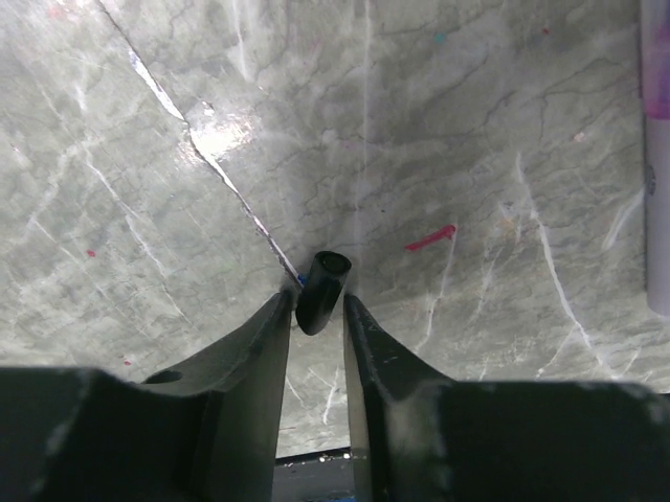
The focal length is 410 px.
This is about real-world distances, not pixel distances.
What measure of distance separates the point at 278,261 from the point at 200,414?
0.284 feet

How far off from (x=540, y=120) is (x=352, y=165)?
0.049 meters

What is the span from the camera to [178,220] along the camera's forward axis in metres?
0.128

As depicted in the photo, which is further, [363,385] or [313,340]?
[313,340]

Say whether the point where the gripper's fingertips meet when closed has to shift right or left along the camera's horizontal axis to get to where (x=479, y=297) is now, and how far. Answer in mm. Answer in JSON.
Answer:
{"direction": "right", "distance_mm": 58}

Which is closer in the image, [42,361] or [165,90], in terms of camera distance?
[165,90]

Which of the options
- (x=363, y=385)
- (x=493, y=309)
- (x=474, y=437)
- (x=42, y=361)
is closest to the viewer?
(x=474, y=437)

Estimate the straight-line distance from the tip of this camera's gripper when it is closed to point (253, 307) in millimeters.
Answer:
25

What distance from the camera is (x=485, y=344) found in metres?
0.165

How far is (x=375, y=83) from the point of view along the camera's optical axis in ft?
0.322

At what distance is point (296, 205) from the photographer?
0.403 feet

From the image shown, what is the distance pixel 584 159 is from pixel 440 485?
0.106m

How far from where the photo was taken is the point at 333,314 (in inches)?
6.12

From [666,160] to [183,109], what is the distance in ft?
0.392

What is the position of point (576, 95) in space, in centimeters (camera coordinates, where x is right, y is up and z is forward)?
(5.9, 3.8, 9.8)

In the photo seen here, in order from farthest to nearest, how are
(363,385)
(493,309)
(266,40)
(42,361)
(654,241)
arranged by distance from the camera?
(42,361), (493,309), (654,241), (266,40), (363,385)

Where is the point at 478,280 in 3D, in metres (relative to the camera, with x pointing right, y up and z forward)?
(0.050, -0.009, 0.141)

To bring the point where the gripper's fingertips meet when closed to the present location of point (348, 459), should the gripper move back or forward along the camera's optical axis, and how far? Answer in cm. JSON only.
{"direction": "forward", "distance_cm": 9.1}

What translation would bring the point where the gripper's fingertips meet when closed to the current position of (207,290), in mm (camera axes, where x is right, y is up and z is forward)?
(-40, 4, 0)

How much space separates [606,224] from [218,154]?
11.6cm

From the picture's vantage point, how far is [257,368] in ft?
0.291

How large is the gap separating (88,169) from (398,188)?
0.294ft

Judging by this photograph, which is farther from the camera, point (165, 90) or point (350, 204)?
point (350, 204)

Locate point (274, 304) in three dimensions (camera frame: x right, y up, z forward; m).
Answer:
(-0.018, -0.016, 0.127)

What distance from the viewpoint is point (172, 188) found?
0.121 m

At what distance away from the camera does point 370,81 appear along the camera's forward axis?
3.85 inches

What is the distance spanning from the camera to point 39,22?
9.2 cm
